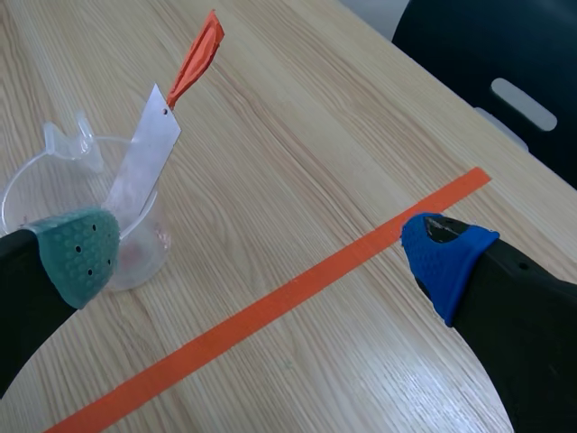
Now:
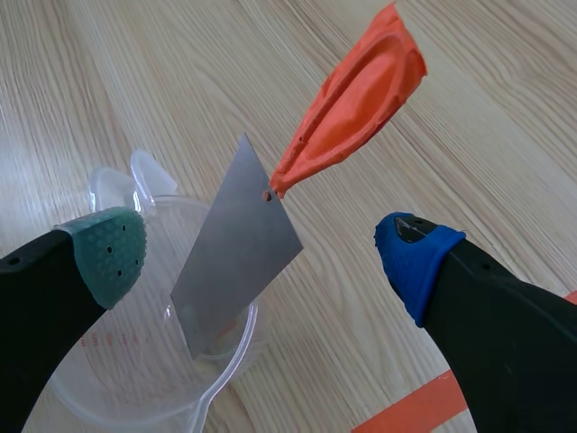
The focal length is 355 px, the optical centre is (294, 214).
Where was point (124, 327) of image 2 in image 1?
hidden
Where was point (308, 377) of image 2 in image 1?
[197, 286]
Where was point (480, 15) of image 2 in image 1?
[330, 71]
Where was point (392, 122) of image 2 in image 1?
[269, 128]
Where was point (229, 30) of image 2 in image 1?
[155, 64]
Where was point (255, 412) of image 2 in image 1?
[154, 312]
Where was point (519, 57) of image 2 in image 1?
[353, 96]
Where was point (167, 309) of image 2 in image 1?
hidden
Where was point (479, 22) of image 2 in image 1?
[329, 74]
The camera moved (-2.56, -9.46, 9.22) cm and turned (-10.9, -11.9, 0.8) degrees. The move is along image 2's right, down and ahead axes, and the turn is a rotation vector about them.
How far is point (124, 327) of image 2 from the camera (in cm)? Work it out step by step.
In image 1: hidden, so can't triangulate
Depth by eye ≈ 23.6 cm
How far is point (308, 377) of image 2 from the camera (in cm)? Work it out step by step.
In image 1: (197, 286)
Lens distortion: small
Corrected for the turn = (197, 286) rotated by (10.9, 11.9, -0.8) degrees = (275, 217)
Disparity in y = 217 − 377 = -160 px
Pixels from centre = 217 − 214 = 3 px
Depth = (focal length × move down − pixels from centre × move ahead) / disparity = (355 × (-9.46) − 3 × 9.22) / (-160) = (-3358.3 − 27.66) / (-160) = -3385.96 / (-160) = 21.2 cm
